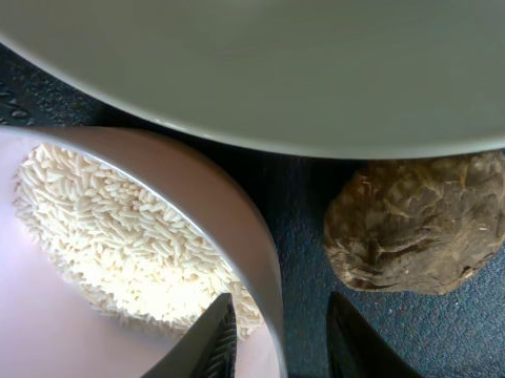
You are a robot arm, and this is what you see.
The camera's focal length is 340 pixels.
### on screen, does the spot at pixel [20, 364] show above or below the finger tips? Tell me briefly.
In the image, the spot at pixel [20, 364] is below the finger tips.

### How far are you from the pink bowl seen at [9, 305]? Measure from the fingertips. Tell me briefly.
Right now, the pink bowl seen at [9, 305] is 0.101 meters from the gripper tips.

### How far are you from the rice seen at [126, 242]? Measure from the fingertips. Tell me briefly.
Right now, the rice seen at [126, 242] is 0.053 meters from the gripper tips.

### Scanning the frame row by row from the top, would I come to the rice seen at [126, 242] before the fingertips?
Yes.

